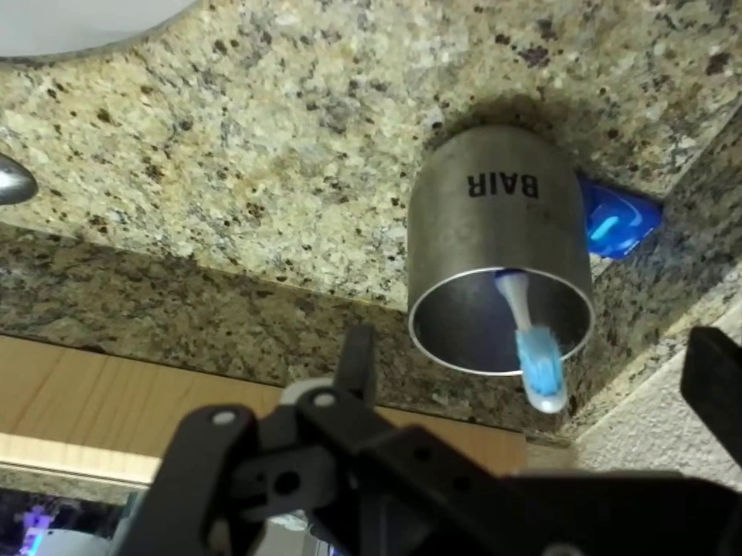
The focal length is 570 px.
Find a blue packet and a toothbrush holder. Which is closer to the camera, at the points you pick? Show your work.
Blue packet: at (621, 221), depth ≈ 30.8 cm
Toothbrush holder: at (499, 208), depth ≈ 23.1 cm
Depths: 23.1 < 30.8
Answer: toothbrush holder
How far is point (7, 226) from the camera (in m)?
0.37
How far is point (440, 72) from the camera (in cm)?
27.1
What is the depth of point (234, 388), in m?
0.34
